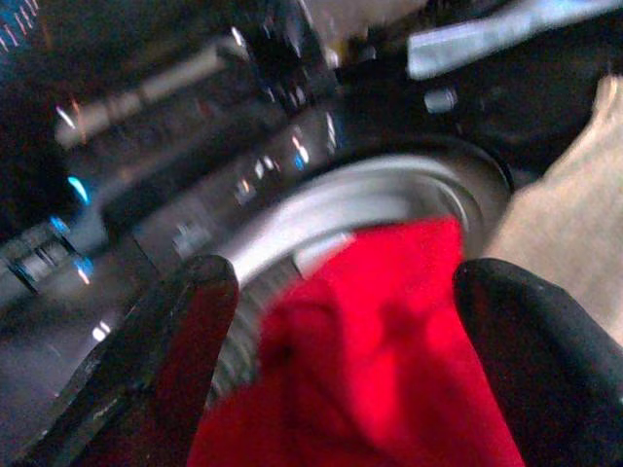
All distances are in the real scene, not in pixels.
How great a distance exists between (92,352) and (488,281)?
0.079 m

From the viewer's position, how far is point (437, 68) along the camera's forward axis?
0.456 meters

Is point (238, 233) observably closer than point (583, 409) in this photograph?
No

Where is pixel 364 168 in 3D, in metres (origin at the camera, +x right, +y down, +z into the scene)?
(0.071, -0.093, 0.568)

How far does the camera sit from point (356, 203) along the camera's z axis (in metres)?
0.619

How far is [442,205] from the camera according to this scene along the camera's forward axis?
516mm

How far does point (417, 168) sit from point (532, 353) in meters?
0.468

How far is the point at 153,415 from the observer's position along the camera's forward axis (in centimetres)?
6.2

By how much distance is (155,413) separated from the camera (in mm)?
62

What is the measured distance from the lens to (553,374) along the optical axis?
0.067m

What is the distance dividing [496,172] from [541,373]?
0.381m

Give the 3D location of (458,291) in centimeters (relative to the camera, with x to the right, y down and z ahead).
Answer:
(3.8, 1.5, 10.5)

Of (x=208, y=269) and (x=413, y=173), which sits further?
(x=413, y=173)

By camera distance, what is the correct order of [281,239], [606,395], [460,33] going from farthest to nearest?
[281,239] → [460,33] → [606,395]

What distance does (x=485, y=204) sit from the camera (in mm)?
431

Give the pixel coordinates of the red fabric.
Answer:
(389,332)

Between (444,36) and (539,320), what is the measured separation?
445mm

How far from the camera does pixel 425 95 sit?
0.473 metres
